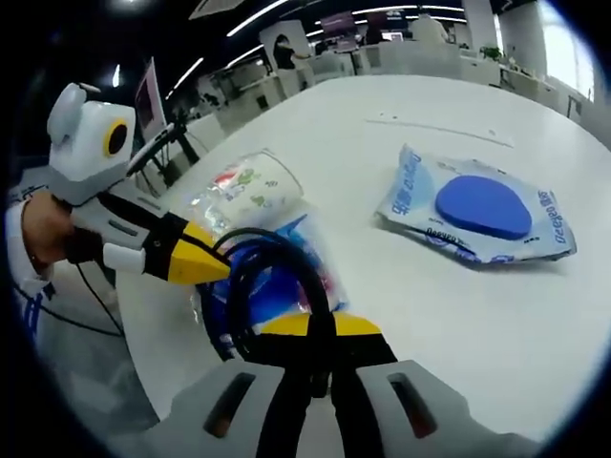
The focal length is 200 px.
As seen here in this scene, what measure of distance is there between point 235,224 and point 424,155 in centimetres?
22.7

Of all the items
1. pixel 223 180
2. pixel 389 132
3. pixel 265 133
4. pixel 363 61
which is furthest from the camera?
pixel 363 61

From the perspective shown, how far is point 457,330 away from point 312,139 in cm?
36.4

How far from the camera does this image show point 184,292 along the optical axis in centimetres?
20.1

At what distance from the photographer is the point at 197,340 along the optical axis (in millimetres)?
153

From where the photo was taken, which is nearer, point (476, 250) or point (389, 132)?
point (476, 250)

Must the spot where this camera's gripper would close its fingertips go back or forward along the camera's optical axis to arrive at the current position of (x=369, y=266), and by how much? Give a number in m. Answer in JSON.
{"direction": "forward", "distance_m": 0.035}

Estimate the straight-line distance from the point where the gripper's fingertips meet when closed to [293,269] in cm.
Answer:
3.7

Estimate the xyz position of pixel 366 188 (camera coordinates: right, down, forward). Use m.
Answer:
(0.058, -0.040, 0.227)

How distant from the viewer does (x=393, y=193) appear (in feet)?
0.596

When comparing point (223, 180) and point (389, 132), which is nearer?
point (223, 180)

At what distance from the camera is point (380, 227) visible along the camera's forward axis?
18.6 cm

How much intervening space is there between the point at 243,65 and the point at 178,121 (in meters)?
4.659

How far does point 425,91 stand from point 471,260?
0.565 metres

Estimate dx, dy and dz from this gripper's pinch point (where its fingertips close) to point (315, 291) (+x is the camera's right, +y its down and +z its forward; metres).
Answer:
(-0.012, -0.011, -0.003)

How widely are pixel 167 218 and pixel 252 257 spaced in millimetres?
79

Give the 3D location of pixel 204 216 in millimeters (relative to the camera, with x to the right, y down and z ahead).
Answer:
(-131, -8, 212)

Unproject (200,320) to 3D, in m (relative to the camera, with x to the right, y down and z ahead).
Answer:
(-0.121, 0.102, 0.169)

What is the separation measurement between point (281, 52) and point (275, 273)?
373.1 centimetres

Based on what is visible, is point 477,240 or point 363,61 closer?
point 477,240

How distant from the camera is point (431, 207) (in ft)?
0.567

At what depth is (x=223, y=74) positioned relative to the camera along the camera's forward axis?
348.9cm

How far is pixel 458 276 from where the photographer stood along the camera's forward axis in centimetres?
12.9

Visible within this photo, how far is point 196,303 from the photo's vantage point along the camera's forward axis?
18.5 cm

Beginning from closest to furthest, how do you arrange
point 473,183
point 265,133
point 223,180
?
point 473,183
point 223,180
point 265,133

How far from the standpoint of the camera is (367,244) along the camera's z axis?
0.177 m

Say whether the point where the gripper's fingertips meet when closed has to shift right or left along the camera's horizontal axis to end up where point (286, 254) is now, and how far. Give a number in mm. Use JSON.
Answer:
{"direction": "left", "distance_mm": 32}
